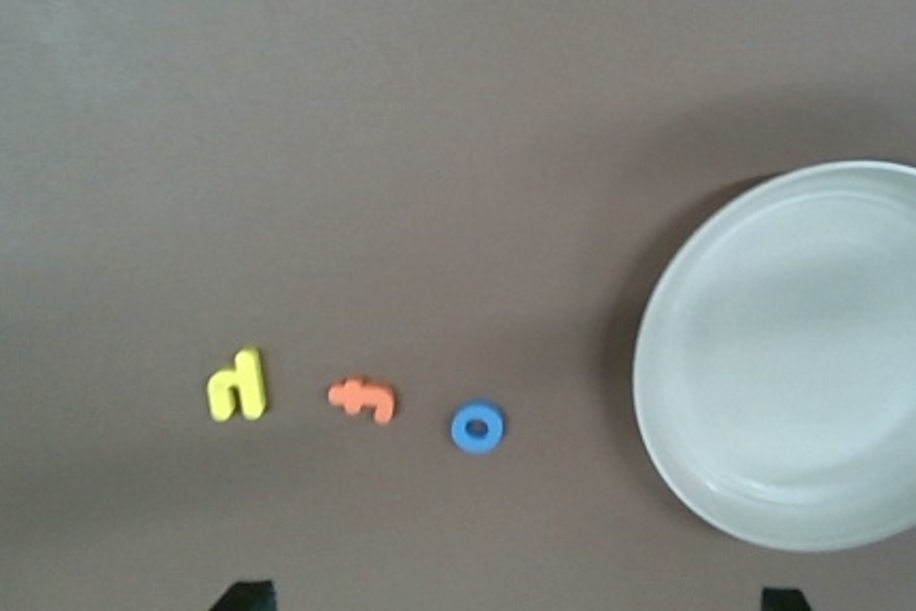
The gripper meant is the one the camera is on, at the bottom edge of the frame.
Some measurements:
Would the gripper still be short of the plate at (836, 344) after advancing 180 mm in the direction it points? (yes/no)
Yes.
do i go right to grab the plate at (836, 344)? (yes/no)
Yes.
